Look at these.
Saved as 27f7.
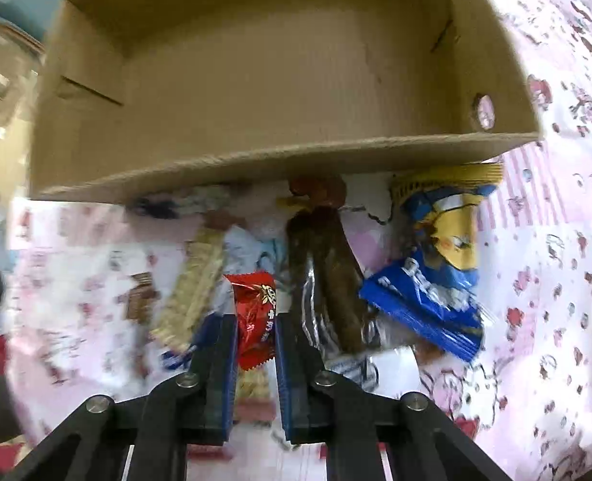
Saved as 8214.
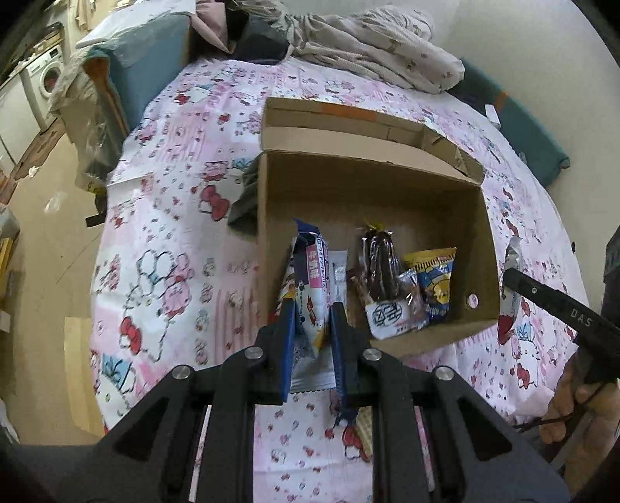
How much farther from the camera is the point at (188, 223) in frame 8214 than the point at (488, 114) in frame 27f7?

16.2 cm

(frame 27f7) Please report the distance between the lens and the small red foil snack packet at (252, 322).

around 11.4 cm

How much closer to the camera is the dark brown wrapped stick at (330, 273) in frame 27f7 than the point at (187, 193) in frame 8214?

15.1 cm

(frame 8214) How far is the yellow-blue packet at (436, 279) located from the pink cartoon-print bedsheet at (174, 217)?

around 36.4 cm

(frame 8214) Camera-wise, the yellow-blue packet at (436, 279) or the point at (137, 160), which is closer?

the yellow-blue packet at (436, 279)

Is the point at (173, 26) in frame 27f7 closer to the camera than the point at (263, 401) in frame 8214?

no

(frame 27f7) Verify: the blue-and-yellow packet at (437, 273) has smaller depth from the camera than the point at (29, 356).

yes

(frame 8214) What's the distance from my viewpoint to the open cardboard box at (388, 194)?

around 28.9 cm

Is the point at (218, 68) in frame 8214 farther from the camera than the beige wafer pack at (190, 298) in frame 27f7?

yes

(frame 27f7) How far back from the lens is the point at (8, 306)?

around 21.7 cm

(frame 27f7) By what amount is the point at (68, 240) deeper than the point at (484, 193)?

around 8.1 cm

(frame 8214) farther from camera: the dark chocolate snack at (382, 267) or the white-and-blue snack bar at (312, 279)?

the dark chocolate snack

